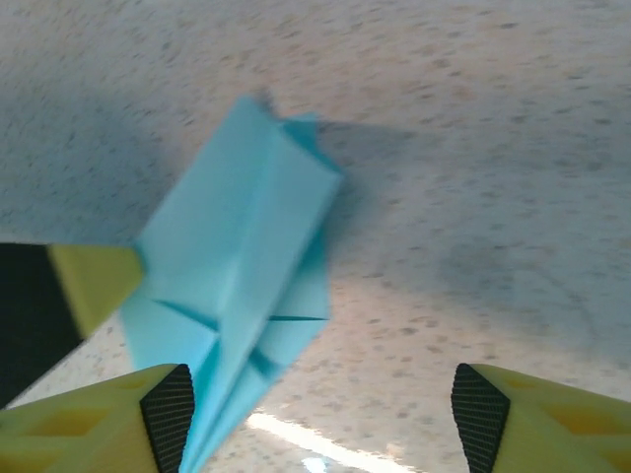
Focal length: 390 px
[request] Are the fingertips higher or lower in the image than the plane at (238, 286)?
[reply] lower
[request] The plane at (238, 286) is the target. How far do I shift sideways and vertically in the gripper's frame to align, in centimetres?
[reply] left by 3.8 / down by 2.5
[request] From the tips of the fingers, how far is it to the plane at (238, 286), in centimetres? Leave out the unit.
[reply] 9.2
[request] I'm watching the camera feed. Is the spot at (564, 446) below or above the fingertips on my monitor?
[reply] below
